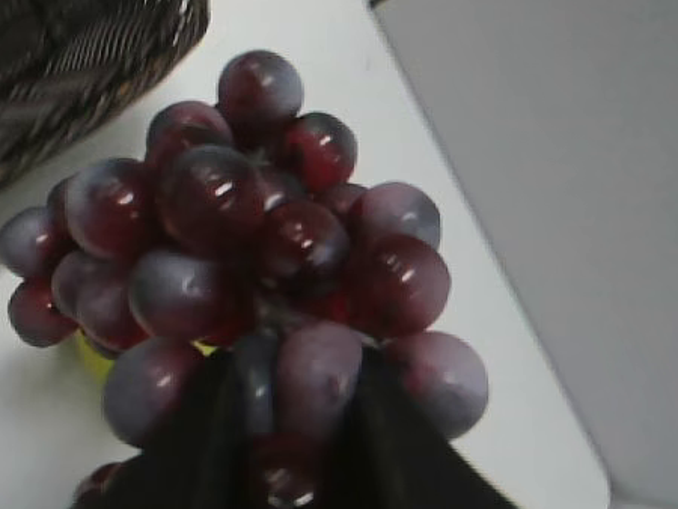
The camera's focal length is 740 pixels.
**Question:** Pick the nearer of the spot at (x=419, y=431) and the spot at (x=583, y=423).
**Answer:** The spot at (x=419, y=431).

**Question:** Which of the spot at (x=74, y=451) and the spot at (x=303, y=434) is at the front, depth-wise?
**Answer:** The spot at (x=303, y=434).

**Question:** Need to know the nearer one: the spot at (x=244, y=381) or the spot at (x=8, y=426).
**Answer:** The spot at (x=244, y=381).

